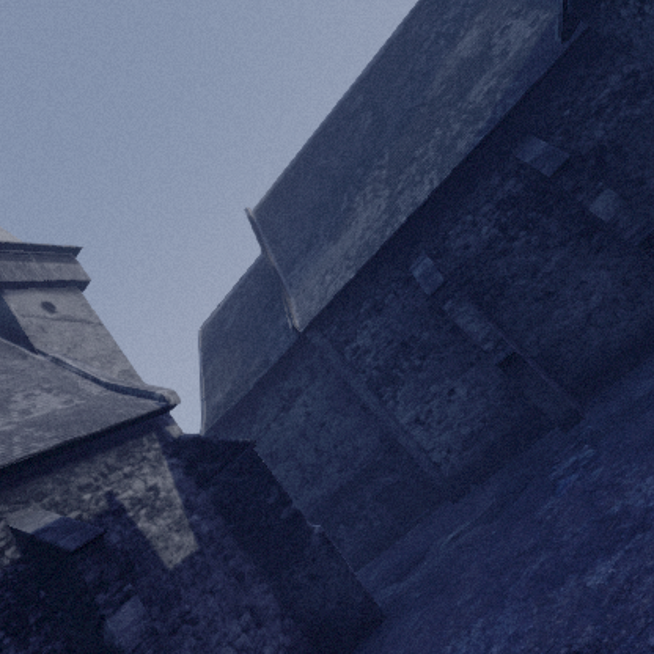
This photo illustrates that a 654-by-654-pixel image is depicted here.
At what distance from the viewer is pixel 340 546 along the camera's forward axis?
60.6 feet

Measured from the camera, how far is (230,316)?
22.2 meters

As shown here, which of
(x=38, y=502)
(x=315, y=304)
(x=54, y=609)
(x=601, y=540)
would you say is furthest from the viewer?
(x=315, y=304)

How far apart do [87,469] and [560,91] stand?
1499 cm

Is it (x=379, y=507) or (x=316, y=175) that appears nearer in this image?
(x=379, y=507)

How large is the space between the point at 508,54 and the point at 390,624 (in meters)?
15.1

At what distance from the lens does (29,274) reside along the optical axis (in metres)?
15.9

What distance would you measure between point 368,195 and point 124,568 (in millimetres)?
12778

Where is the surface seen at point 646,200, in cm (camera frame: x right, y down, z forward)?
(798, -327, 1320)

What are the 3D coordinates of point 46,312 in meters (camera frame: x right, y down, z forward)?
(-9.37, -0.53, 15.97)

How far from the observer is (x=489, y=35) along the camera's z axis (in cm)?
1532

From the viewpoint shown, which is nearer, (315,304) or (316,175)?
(315,304)

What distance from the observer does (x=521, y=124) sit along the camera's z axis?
14039 mm

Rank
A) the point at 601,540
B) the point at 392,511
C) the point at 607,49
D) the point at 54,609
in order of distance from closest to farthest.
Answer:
the point at 601,540 < the point at 54,609 < the point at 607,49 < the point at 392,511

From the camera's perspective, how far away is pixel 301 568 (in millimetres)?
12126

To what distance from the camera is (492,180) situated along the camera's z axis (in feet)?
47.6

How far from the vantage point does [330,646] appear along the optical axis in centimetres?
1173

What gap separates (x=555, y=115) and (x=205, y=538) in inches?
546

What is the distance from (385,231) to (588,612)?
1108 cm

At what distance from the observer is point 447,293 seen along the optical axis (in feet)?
47.3

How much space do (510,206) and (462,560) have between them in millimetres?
9096

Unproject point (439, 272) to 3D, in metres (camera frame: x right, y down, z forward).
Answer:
(3.14, -1.62, 14.61)
